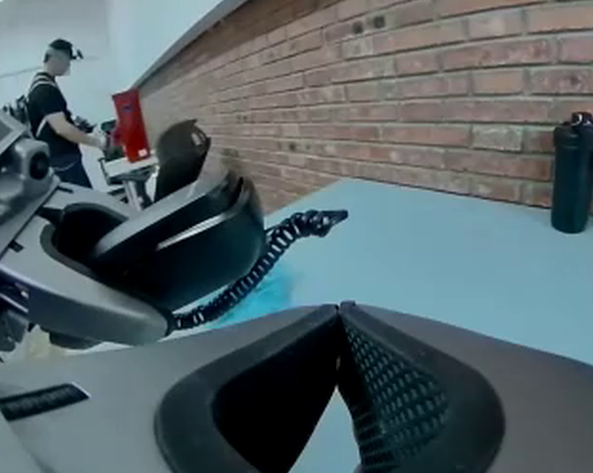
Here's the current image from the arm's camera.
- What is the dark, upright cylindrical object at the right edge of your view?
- It looks like a dark bottle with a lid.
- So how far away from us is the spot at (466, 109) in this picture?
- About 50.1 cm.
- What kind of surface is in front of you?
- A pale, smooth tabletop
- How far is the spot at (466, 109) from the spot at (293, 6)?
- Just about 64.0 cm.
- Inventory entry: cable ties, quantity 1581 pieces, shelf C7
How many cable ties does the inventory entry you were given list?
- 1581 pieces
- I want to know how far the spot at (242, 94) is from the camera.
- Roughly 116.7 cm.
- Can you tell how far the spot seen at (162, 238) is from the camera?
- The depth is 14.7 cm.
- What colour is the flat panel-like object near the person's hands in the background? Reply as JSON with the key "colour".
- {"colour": "red"}
